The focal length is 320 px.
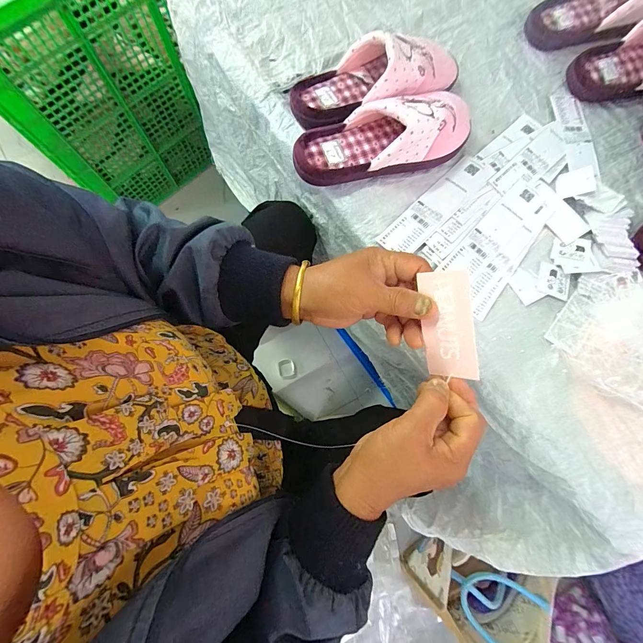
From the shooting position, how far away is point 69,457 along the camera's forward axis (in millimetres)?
154

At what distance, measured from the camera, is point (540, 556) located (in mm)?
407

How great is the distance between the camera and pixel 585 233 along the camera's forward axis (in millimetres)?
418

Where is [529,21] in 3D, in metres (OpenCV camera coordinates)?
(0.320, -0.461, 0.498)

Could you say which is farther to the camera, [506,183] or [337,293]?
[506,183]

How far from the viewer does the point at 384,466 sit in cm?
25.0

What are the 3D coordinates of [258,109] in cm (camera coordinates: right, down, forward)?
(-9.3, -31.1, 47.6)

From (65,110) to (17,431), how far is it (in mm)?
799

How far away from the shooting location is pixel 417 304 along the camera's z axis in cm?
27.4

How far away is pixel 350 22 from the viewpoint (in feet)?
1.67

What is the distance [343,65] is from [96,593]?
577 millimetres

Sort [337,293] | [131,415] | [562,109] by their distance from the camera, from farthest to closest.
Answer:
[562,109] > [337,293] > [131,415]

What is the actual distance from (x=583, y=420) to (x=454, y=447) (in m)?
0.21

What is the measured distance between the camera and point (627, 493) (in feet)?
1.11

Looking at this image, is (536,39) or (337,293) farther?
(536,39)

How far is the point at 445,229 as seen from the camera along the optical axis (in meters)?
0.42

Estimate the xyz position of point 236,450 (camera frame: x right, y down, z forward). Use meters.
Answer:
(-0.070, 0.106, 0.268)

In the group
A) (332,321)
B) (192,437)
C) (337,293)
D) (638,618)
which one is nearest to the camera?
(192,437)

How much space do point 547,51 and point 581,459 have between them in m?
0.59

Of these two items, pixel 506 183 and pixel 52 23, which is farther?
pixel 52 23

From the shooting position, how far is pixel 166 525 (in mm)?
191

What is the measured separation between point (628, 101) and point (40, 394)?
0.76 meters

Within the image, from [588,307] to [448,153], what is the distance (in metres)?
0.26
